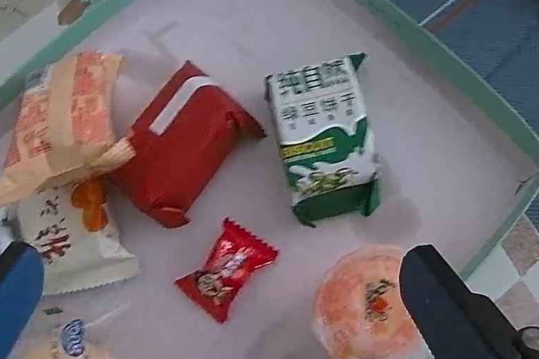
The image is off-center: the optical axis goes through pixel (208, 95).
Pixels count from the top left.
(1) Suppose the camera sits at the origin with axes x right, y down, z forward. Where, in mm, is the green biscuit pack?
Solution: [46, 12, 177]
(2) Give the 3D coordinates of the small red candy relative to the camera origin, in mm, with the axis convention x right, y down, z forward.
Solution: [4, 64, 178]
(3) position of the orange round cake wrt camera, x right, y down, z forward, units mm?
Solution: [54, 68, 138]
